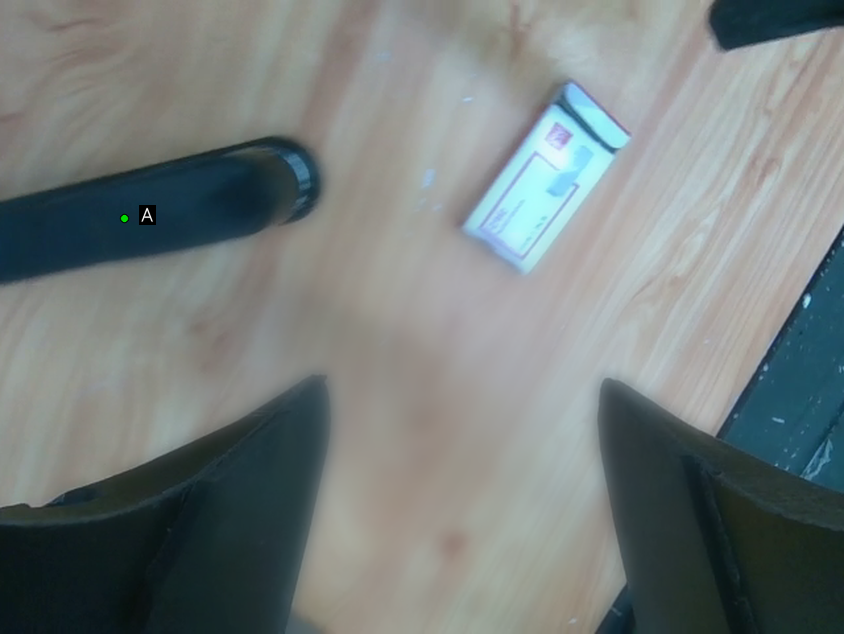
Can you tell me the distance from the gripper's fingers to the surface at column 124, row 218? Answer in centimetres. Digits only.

12.8

